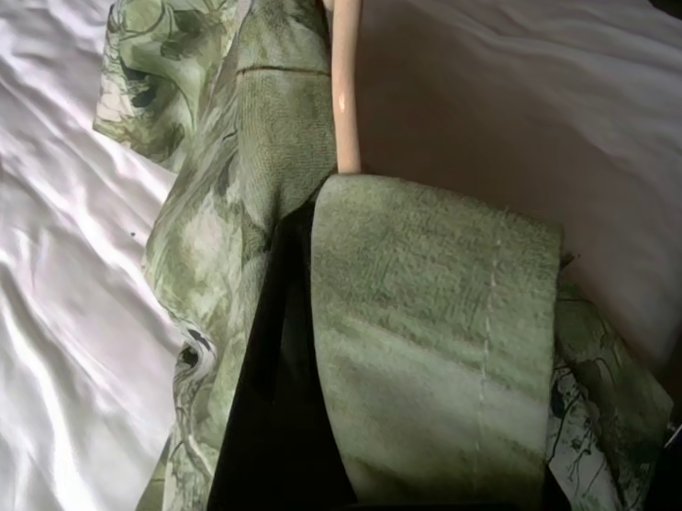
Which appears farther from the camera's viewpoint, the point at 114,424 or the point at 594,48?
the point at 594,48

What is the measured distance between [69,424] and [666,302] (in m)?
0.461

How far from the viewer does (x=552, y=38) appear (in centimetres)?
57.4

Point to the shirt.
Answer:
[432,327]

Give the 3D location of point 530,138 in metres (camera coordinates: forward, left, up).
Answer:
(0.526, -0.161, 0.102)

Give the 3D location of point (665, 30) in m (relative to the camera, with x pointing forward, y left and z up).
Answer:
(0.606, -0.316, 0.221)

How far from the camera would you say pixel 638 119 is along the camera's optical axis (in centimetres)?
55.4

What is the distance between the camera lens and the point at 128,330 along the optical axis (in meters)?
0.405

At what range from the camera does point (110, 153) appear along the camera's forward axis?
45.9 centimetres

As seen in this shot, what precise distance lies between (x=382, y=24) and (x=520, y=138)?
0.539 ft

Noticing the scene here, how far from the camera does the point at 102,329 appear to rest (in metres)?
0.402

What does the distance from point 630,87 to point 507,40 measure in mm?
120

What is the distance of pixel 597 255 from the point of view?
495mm

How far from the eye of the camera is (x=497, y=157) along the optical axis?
0.514 metres

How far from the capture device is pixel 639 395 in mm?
442

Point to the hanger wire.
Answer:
(346,81)

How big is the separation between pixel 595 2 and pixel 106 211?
0.512 m

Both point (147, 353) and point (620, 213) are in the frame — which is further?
point (620, 213)

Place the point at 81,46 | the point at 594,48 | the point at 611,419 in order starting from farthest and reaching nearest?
the point at 594,48 > the point at 81,46 > the point at 611,419
